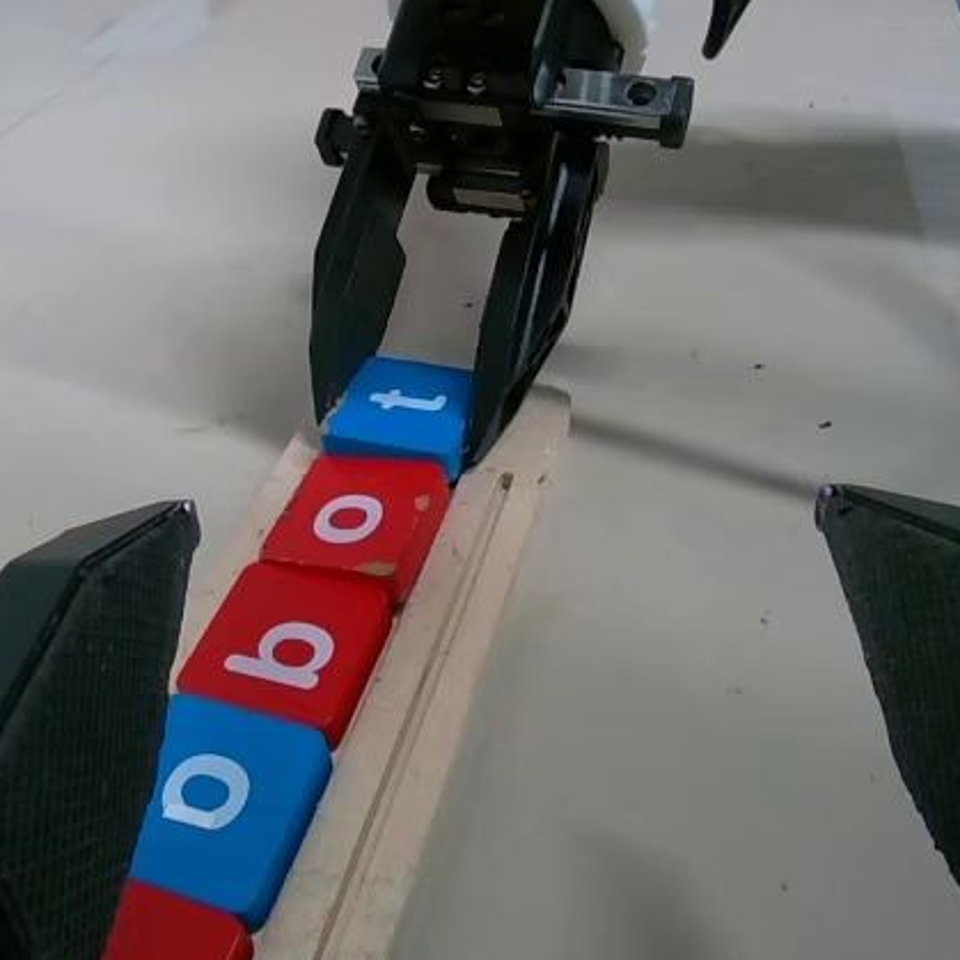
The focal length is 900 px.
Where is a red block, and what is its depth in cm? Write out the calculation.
Location: (289, 644)
Edge pixels: (216, 615), (369, 671)
Span in pixels = sqrt((369 - 216)**2 + (671 - 615)**2) = 163 px
Real span ~ 3.2 cm
Distance = focal length * real span / span in pixels = 900 * 3.2 / 163 = 17.7 cm
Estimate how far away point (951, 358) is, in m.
0.23
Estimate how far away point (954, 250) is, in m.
0.27
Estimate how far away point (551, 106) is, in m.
0.19
